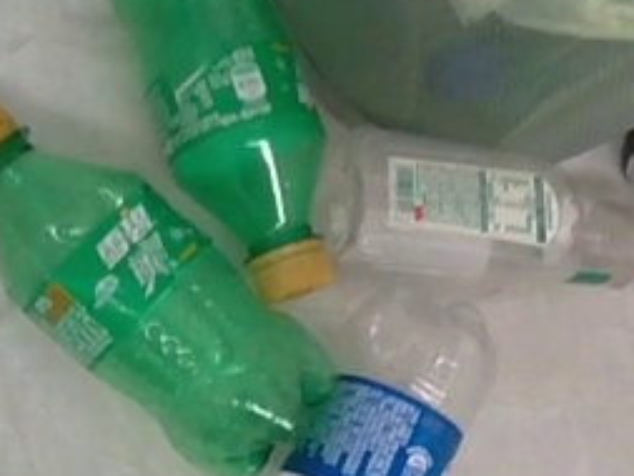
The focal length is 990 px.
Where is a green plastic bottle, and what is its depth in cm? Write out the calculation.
Pixel: (101, 259)
Edges: (63, 344), (179, 216)
Size in the image = √((179 - 63)² + (344 - 216)²) = 173 px
True size ≈ 5.7 cm
Depth = focal length · true size / size in the image = 990 · 5.7 / 173 = 32.6 cm
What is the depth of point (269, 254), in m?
0.37
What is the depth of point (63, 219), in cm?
32.5
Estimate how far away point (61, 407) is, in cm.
35.8
